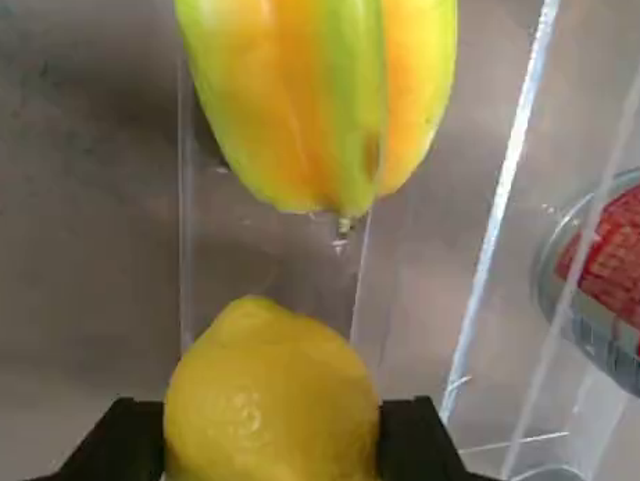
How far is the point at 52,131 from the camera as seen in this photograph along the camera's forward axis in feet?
0.55

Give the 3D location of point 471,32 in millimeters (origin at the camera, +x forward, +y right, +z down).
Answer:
(194, 54, -75)

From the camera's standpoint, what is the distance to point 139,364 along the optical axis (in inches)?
8.39

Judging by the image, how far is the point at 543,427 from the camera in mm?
309

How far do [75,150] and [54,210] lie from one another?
0.02 m

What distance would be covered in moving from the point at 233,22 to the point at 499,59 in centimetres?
11.9

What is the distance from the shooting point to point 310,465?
4.52 inches

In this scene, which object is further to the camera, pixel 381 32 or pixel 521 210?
pixel 521 210

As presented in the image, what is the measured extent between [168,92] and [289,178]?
0.06m

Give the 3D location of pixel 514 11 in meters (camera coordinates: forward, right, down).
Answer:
(0.195, 0.070, -0.083)

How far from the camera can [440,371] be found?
26.5 centimetres

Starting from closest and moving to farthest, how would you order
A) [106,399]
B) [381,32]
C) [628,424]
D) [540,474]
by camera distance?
[381,32], [540,474], [106,399], [628,424]

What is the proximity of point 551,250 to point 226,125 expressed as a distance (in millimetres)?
91

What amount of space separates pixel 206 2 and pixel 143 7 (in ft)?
0.17

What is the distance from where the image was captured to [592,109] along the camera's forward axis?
0.22m

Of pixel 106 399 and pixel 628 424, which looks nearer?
pixel 106 399

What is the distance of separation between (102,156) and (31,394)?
0.10m

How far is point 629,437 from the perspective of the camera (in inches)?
13.44

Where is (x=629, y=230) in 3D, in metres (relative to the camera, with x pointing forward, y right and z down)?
(0.126, 0.072, -0.002)

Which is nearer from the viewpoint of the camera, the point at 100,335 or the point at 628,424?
the point at 100,335

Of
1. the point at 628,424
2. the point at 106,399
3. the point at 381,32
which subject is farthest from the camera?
the point at 628,424

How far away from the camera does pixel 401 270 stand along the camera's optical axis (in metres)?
0.23

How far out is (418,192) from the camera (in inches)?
8.52
